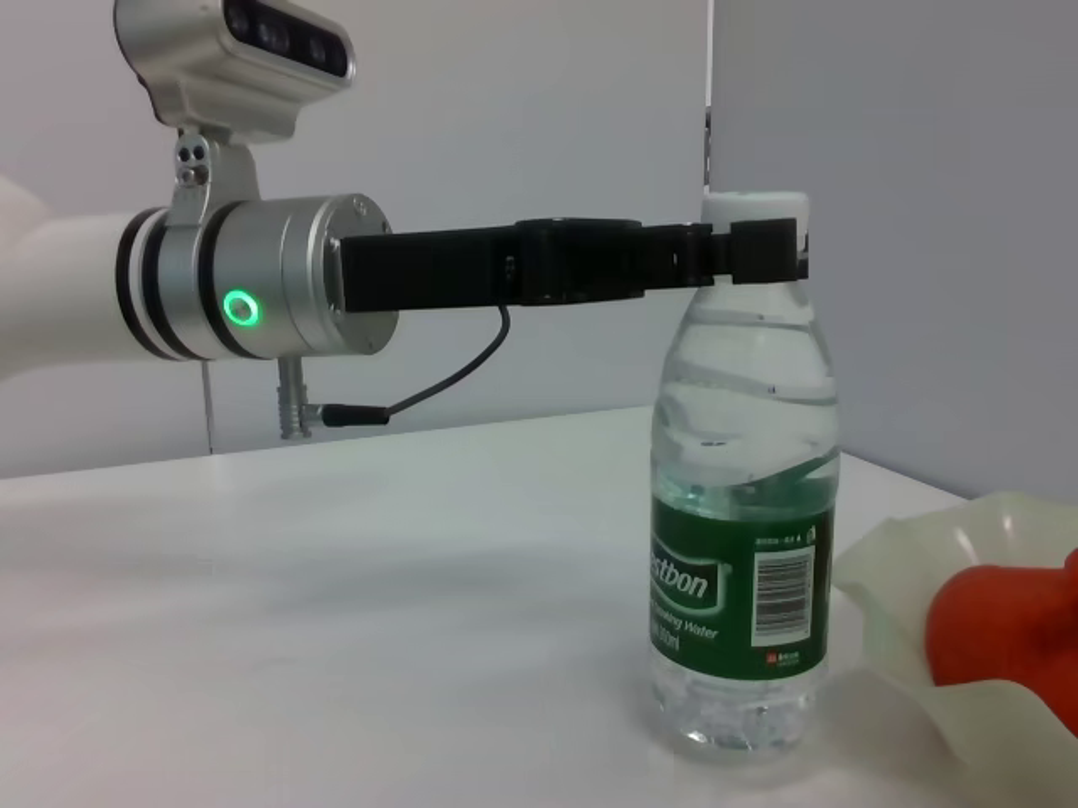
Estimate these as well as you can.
Measure the bottle for me, longest side. Roughly is fine.
0.17 metres
Before I do anything, I need to know how wide the bottle is. Roughly is fine.
0.06 metres
Tell me how far into the scene the bottle sits, measured from the camera. Roughly is fine.
0.30 metres
